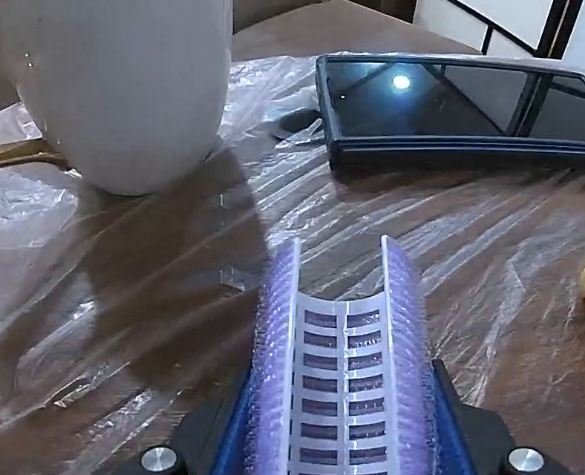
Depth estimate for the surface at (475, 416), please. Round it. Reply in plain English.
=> 8 cm.
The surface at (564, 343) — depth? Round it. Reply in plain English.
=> 13 cm.
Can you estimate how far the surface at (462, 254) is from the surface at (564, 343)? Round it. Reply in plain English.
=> Approximately 5 cm.
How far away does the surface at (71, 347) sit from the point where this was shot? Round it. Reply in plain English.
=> Roughly 13 cm from the viewpoint.
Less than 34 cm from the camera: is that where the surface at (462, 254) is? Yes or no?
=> Yes.
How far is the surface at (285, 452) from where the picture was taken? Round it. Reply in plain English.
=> Around 8 cm.
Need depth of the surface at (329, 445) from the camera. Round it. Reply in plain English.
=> Looks like 8 cm.
